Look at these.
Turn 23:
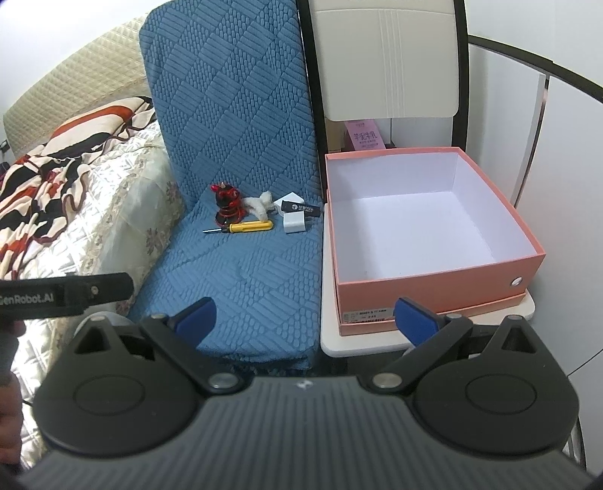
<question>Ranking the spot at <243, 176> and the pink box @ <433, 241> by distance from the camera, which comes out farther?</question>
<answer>The spot at <243, 176></answer>
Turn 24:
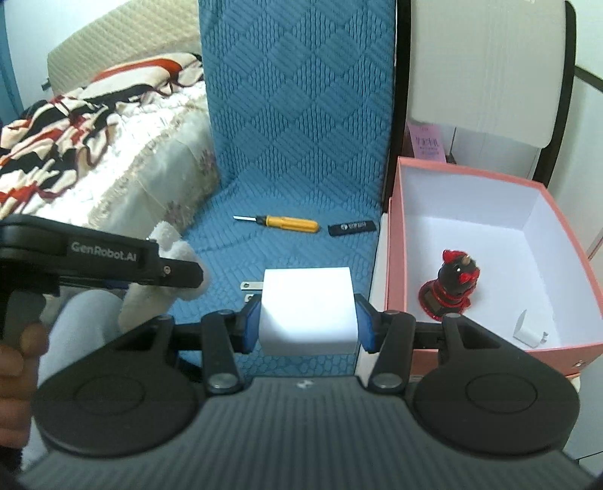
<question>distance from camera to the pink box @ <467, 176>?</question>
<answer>428 mm</answer>
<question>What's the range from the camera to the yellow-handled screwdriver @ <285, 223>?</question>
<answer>498 mm</answer>
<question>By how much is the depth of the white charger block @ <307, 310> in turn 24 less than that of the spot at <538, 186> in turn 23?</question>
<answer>261 mm</answer>
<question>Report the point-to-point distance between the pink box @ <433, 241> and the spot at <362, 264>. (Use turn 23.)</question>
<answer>152 mm</answer>
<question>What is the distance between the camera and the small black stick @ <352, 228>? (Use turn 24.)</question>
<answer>487 mm</answer>
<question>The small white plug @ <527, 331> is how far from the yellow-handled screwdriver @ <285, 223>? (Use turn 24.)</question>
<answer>439 mm</answer>
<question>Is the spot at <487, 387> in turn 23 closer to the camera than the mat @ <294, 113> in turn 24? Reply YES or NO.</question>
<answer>YES</answer>
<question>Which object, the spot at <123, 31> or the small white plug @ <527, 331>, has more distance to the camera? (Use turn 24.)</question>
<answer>The spot at <123, 31></answer>
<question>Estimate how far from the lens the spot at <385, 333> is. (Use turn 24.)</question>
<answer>93 mm</answer>
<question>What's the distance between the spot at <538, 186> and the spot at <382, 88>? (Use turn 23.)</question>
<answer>369 mm</answer>
